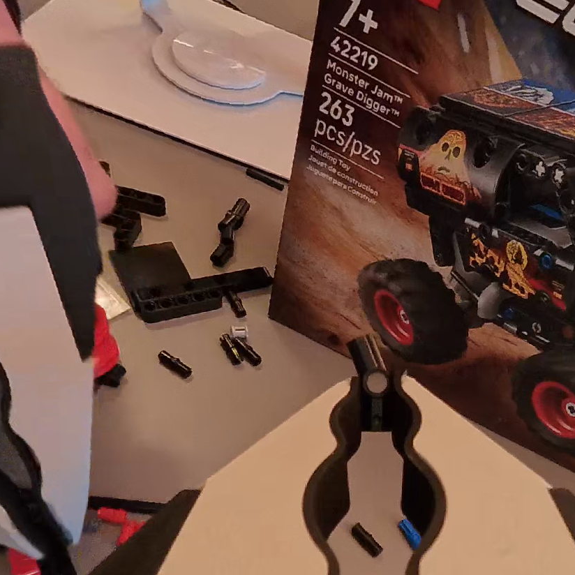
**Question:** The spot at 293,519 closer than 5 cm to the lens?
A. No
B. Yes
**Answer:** A. No

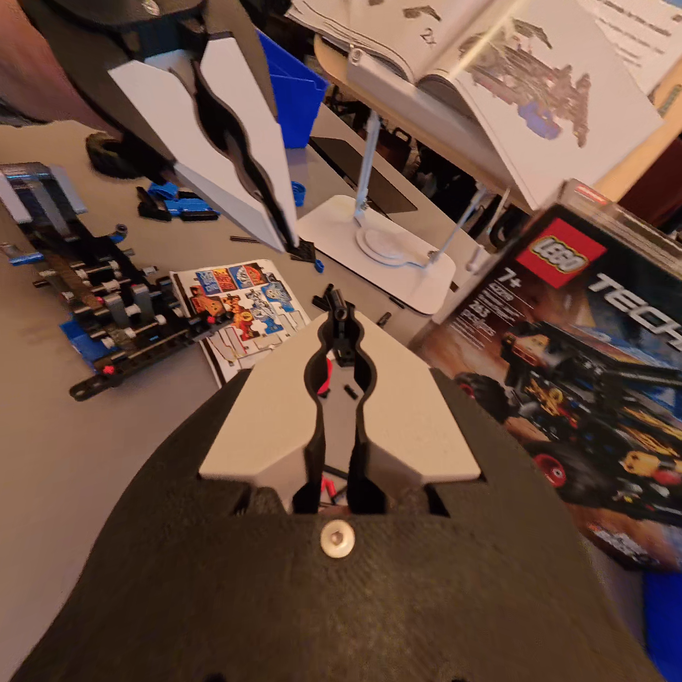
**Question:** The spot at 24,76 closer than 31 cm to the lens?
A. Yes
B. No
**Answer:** A. Yes

